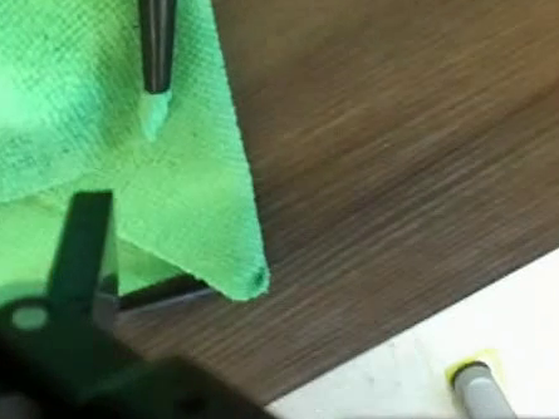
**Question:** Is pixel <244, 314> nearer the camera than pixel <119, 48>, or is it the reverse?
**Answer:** Pixel <119, 48>

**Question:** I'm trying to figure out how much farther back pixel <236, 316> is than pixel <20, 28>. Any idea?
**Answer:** 8.0 centimeters

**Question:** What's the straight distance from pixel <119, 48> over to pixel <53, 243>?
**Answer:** 6.1 centimeters

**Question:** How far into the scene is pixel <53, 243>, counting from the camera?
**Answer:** 25.7 centimeters

